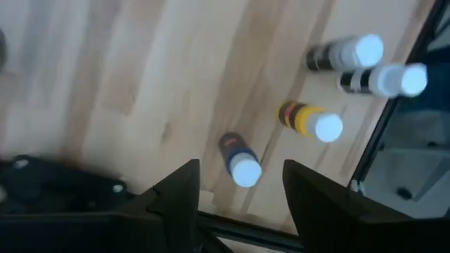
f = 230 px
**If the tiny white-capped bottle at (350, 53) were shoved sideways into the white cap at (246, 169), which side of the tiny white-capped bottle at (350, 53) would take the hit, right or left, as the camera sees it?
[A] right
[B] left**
B

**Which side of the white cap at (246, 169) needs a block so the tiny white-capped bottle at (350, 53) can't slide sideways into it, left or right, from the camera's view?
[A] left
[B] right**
B

